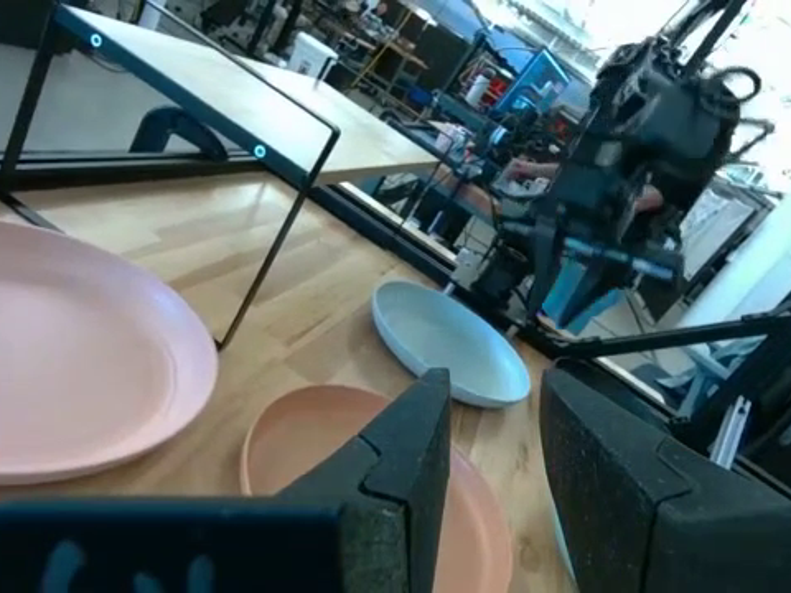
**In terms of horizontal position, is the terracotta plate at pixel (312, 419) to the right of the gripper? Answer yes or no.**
No

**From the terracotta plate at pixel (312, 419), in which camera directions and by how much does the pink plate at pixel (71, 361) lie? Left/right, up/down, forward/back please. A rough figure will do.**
Left: 0.12 m; up: 0.05 m; back: 0.07 m

